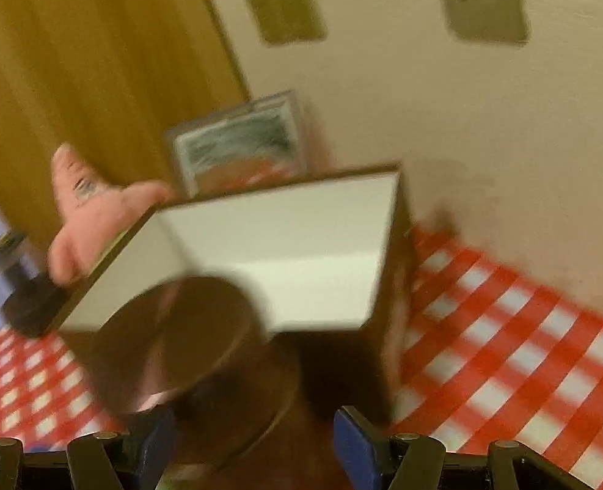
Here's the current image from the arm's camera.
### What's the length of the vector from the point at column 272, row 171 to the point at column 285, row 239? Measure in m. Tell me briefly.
Around 0.165 metres.

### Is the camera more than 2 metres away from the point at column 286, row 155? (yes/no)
no

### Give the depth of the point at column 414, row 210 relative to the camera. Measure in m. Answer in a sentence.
It's 0.602 metres away.

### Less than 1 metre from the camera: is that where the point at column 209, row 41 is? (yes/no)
yes

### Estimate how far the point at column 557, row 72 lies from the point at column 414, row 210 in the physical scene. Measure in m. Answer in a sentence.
I get 0.310 metres.

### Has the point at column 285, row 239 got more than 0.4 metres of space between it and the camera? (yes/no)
yes

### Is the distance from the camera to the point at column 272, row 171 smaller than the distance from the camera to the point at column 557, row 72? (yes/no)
no

